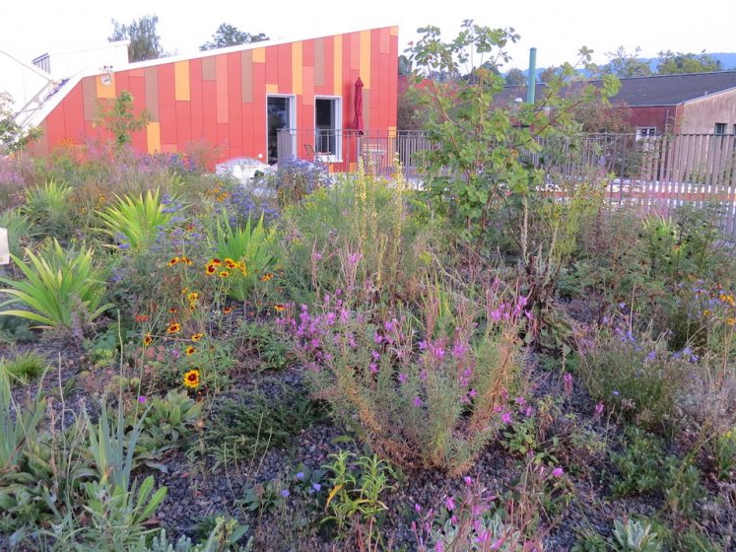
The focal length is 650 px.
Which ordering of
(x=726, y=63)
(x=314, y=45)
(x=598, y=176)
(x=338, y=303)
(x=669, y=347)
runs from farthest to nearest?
(x=726, y=63)
(x=314, y=45)
(x=598, y=176)
(x=669, y=347)
(x=338, y=303)

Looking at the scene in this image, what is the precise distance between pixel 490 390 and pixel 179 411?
49.6 inches

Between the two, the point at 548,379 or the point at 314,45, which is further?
the point at 314,45

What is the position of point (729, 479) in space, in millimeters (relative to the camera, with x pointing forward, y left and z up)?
(2534, -1398, -787)

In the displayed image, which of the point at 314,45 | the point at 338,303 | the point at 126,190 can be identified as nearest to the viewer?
the point at 338,303

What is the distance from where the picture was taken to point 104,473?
2.04m

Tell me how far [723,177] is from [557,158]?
1836mm

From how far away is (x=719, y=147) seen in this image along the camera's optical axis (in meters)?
7.61

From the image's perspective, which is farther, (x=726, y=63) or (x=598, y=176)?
(x=726, y=63)

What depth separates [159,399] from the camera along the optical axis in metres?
2.67

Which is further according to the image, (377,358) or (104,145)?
(104,145)

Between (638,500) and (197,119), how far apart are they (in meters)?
13.8

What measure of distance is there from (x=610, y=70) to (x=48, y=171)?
707 cm

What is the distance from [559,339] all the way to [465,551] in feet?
6.74

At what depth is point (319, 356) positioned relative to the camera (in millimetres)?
2739

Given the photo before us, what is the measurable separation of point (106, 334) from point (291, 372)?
3.49 feet

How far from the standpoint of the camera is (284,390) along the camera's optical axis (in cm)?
287

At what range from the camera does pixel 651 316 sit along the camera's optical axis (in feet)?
12.9

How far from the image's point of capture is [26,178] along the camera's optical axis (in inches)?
335

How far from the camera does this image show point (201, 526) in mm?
2144

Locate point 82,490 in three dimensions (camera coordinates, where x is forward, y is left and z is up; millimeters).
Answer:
(2262, 1006, -754)

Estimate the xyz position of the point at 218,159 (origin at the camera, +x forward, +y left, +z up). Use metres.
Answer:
(12.11, 2.81, 2.19)

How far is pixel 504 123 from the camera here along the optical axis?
4798mm
